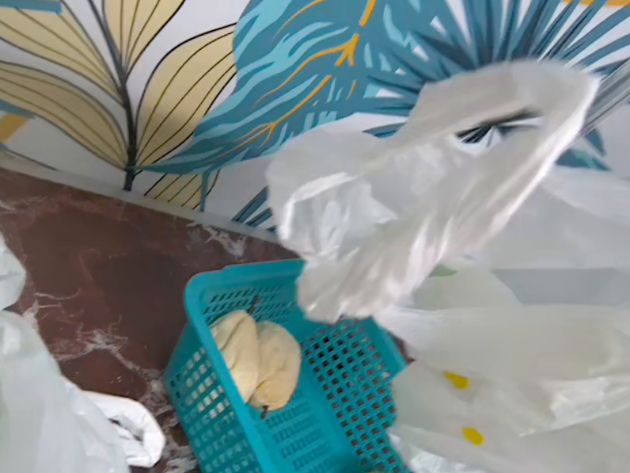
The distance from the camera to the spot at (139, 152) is 58cm.
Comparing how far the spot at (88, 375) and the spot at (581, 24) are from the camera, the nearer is the spot at (88, 375).
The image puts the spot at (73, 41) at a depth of 46cm.
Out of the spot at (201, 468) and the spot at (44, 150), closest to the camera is the spot at (201, 468).
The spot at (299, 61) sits 59cm from the camera.
